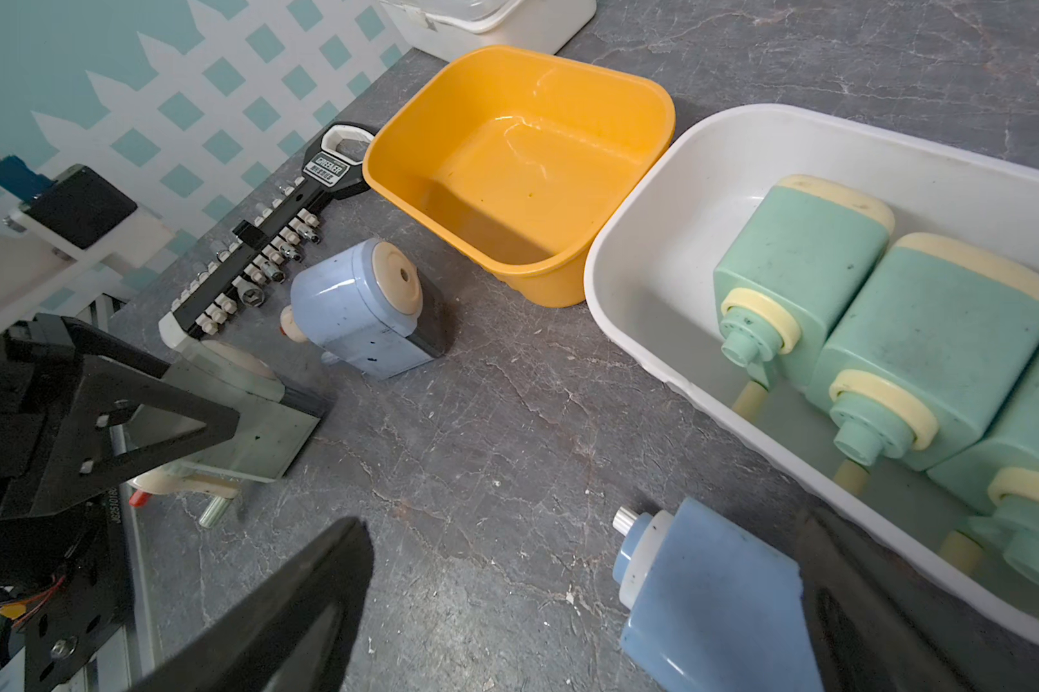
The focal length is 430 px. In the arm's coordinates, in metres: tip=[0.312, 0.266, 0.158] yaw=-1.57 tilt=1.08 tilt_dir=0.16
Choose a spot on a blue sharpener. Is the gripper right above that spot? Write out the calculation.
Blue sharpener: pixel (711, 604)
Spot straight below the gripper: (639, 575)
Gap right in the picture ≈ 0.024 m
Gap up in the picture ≈ -0.008 m
Picture right, in the arm's axes = (cos(yaw), sin(yaw)) = (cos(-1.57), sin(-1.57)) = (0.001, -1.000)
Picture up, in the arm's axes = (-sin(yaw), cos(yaw)) = (1.000, 0.001)
Move = gap right * picture right + gap up * picture up = 0.024 * (0.001, -1.000) + (-0.008) * (1.000, 0.001) = (-0.008, -0.024) m
New position = tip + move = (0.312, 0.266) + (-0.008, -0.024) = (0.304, 0.242) m
Distance to move = sqrt((-0.008)^2 + (-0.024)^2) = 0.025 m
Lined up (within 0.02 m)? 0.025 >= 0.02, so no
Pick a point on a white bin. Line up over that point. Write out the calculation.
White bin: pixel (637, 305)
Spot straight below the gripper: (639, 575)
Gap right in the picture ≈ -0.003 m
Gap up in the picture ≈ 0.151 m
Picture right, in the arm's axes = (cos(yaw), sin(yaw)) = (cos(-1.57), sin(-1.57)) = (0.001, -1.000)
Picture up, in the arm's axes = (-sin(yaw), cos(yaw)) = (1.000, 0.001)
Move = gap right * picture right + gap up * picture up = -0.003 * (0.001, -1.000) + 0.151 * (1.000, 0.001) = (0.151, 0.003) m
New position = tip + move = (0.312, 0.266) + (0.151, 0.003) = (0.463, 0.269) m
Distance to move = sqrt(0.151^2 + 0.003^2) = 0.151 m
Lined up before the move (within 0.02 m)? 0.151 >= 0.02, so no
